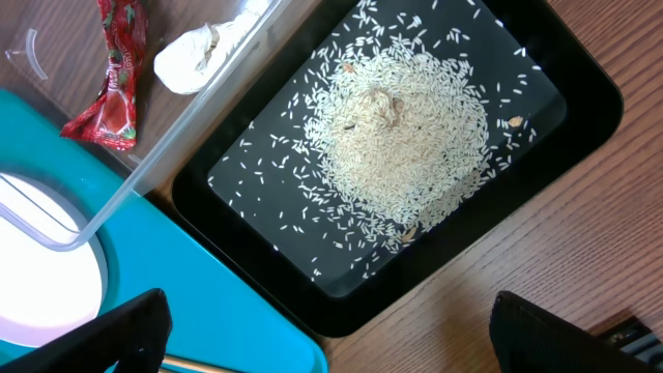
How far the fingers are from the red wrapper?
1) 10.6 inches
2) 15.0 inches
1

What forward advance puts the fingertips level with the black tray at (574, 112)?
1) 6.7 inches
2) 9.5 inches
1

Is the tool tip left of the black tray at (574, 112)?
1) Yes
2) No
1

In the wrist cam view, is the black tray at (574, 112) up or down from where the gripper points, and by how much (inches)?
up: 0.8 inches

